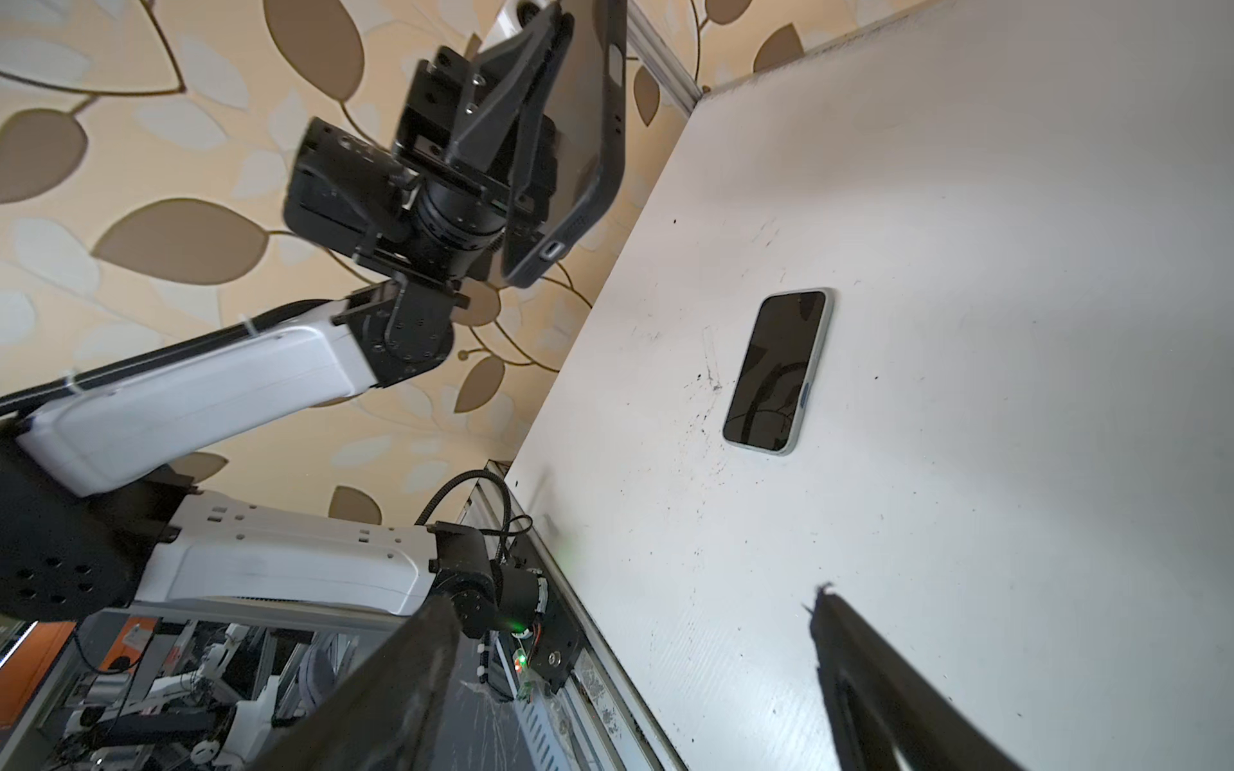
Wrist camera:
Looking at this photo, what's the depth of the phone located at (794, 314)? Round it. Answer in a sentence.
=> In camera coordinates, the phone located at (794, 314) has a depth of 0.41 meters.
how long is the thing, the phone located at (794, 314)
Round it. Answer in a sentence.
=> At its longest, the phone located at (794, 314) measures roughly 0.15 meters.
